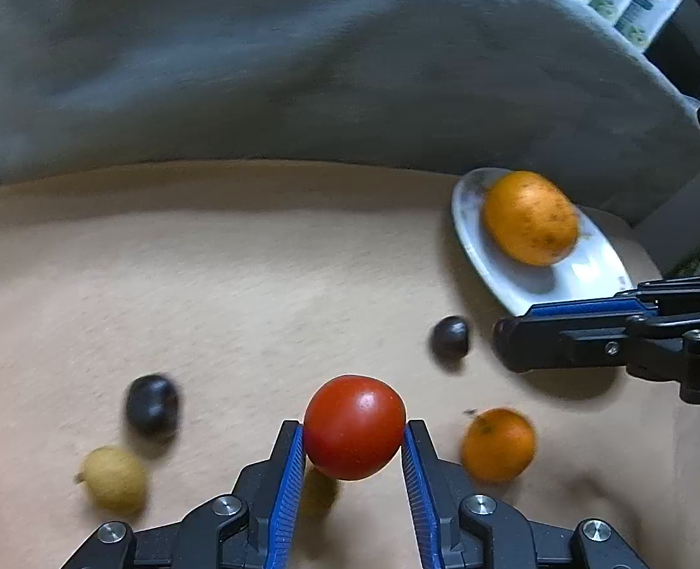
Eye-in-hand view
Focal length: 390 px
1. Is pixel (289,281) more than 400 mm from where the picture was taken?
nope
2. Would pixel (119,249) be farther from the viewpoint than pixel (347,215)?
nope
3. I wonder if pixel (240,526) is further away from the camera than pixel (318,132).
nope
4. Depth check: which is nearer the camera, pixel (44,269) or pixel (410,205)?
pixel (44,269)
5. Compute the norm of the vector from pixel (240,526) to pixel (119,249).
170 mm
